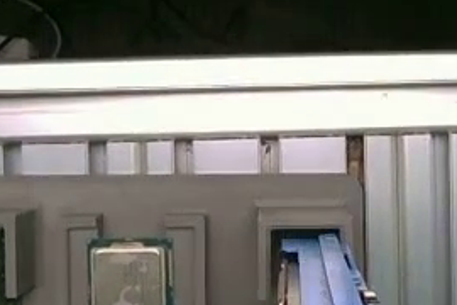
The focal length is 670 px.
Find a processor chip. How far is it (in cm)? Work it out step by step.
Location: (129, 270)
Edge pixels: (90, 281), (168, 281)
Size in the image = 168 − 90 = 78 px
Physical size ≈ 3.4 cm
Depth = focal length × physical size ÷ size in the image = 670 × 3.4 ÷ 78 = 29.2 cm
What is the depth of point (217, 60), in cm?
31.1
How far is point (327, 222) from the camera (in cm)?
28.6
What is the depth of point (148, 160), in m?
0.311
